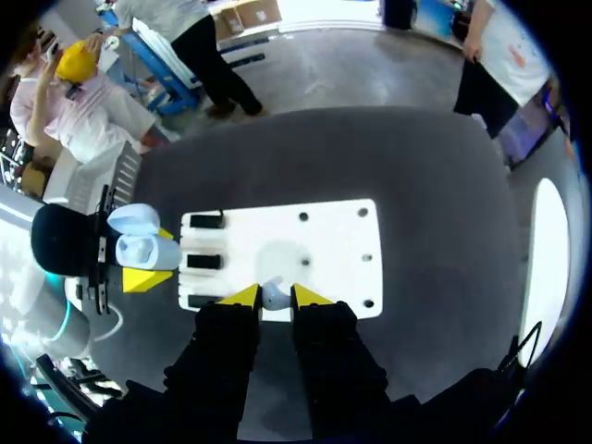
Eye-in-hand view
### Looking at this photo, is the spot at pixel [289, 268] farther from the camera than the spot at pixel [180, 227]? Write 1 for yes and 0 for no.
0

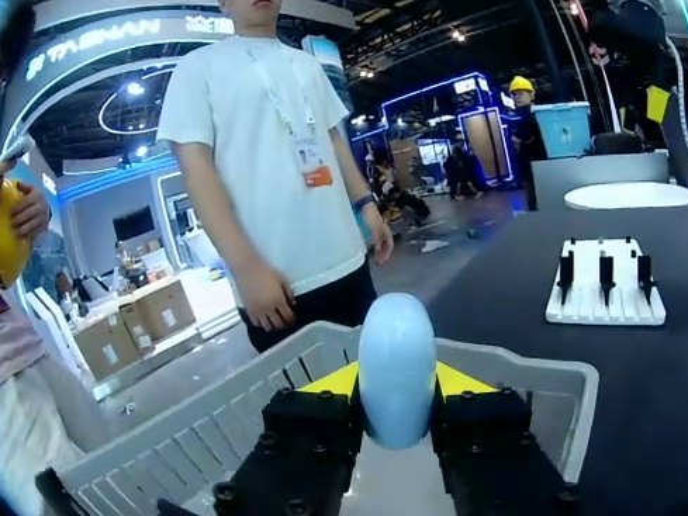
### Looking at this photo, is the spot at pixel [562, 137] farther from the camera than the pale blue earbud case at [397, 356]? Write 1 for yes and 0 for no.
1

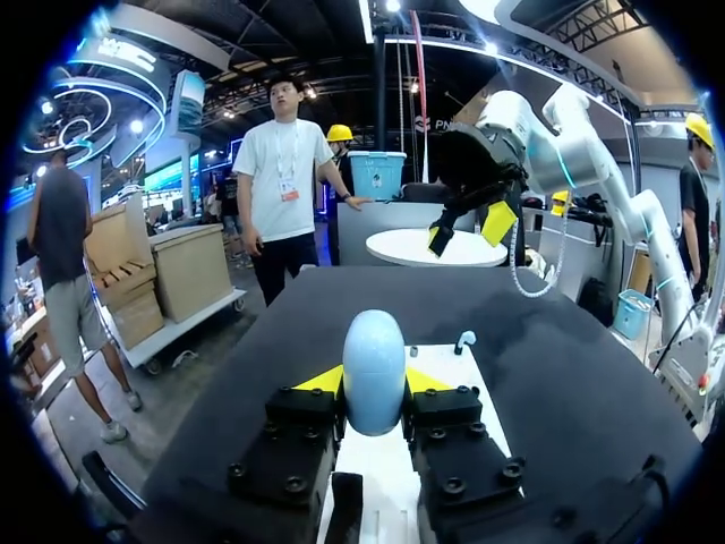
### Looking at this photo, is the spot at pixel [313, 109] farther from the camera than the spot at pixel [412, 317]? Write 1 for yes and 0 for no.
1

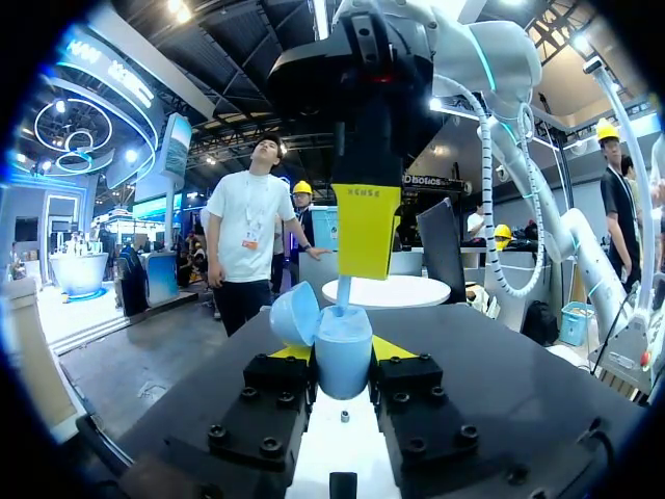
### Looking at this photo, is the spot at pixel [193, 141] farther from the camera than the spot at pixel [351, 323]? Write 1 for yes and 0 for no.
1

